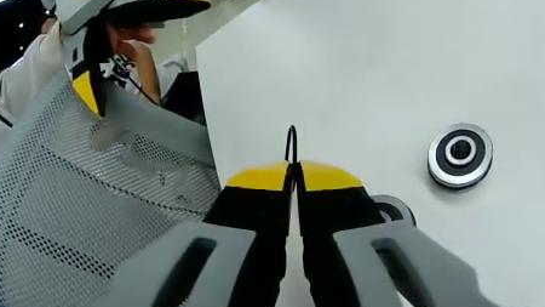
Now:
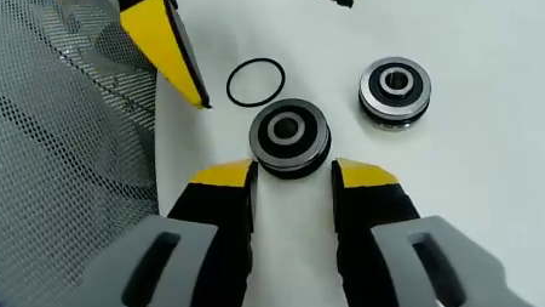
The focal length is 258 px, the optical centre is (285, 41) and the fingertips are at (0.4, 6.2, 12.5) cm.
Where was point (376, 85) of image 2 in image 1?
[442, 159]
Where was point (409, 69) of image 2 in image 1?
[470, 134]
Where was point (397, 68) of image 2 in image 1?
[460, 137]
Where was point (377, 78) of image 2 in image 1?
[442, 151]
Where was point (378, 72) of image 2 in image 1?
[442, 145]
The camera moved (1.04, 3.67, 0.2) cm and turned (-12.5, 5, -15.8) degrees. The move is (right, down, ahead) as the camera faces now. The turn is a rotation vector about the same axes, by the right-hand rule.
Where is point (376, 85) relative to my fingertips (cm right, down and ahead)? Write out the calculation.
Match in image 1: (442, 159)
Lens distortion: too large to triangulate
Depth ≈ 13.4 cm
Right of the camera ≈ 5.0 cm
Down from the camera ≈ 2.4 cm
From the fingertips = (right, down, depth) − fingertips = (5.0, 2.4, 13.4) − (0.4, 6.2, 12.5) = (4.6, -3.8, 0.9) cm
Would closing now pinch that exact spot? no
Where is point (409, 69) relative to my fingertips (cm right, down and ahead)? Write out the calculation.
Match in image 1: (470, 134)
Lens distortion: too large to triangulate
Depth ≈ 13.4 cm
Right of the camera ≈ 7.1 cm
Down from the camera ≈ 1.6 cm
From the fingertips = (right, down, depth) − fingertips = (7.1, 1.6, 13.4) − (0.4, 6.2, 12.5) = (6.7, -4.6, 0.9) cm
Would closing now pinch that exact spot? no
